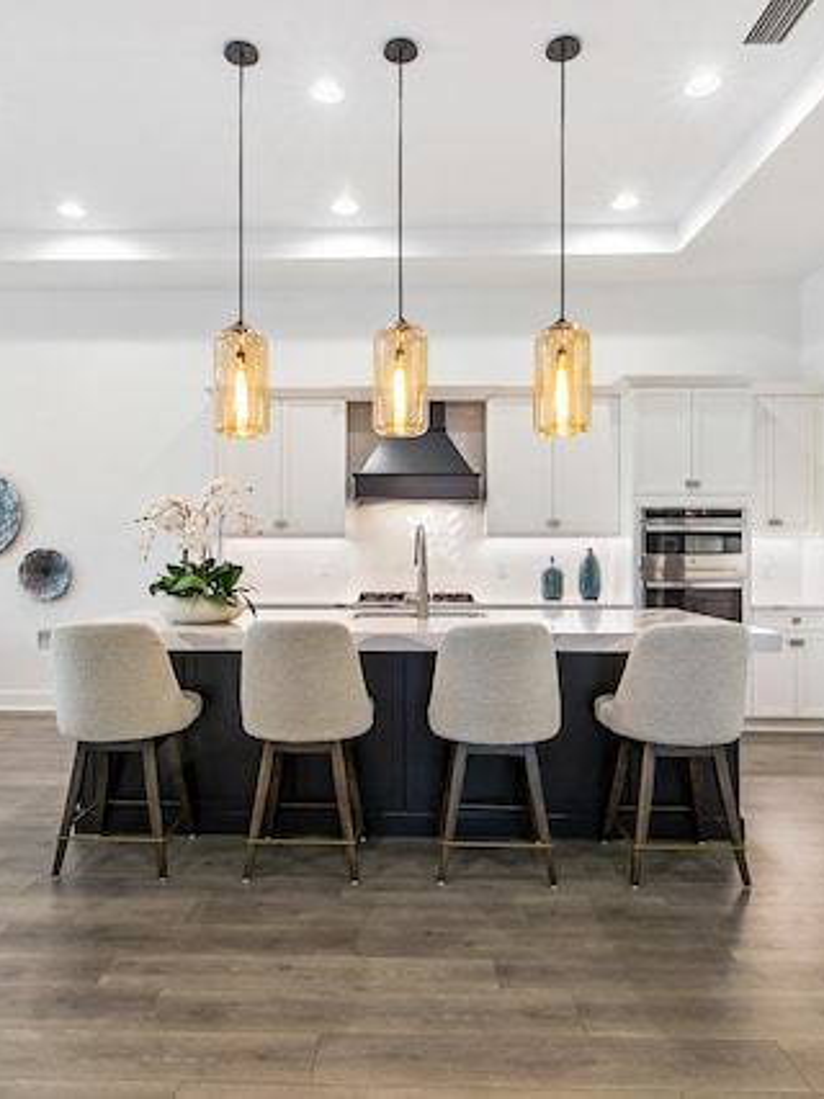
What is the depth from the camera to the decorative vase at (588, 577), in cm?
576.6
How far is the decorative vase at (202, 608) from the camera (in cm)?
348.8
